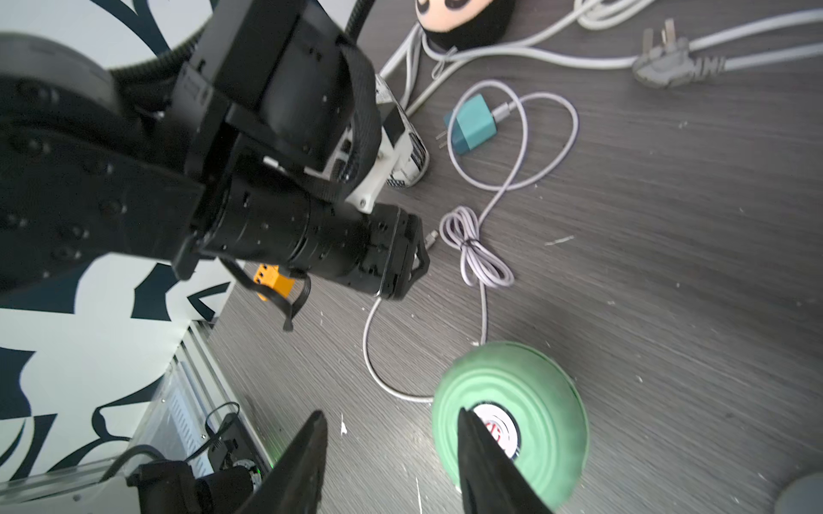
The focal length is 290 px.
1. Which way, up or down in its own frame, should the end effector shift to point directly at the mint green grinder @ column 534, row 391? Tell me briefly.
You'd move down.
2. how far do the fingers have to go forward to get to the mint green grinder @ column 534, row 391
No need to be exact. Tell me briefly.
That'd be 4 centimetres.
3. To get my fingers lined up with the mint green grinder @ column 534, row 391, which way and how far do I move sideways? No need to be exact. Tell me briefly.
7 centimetres to the right, approximately.
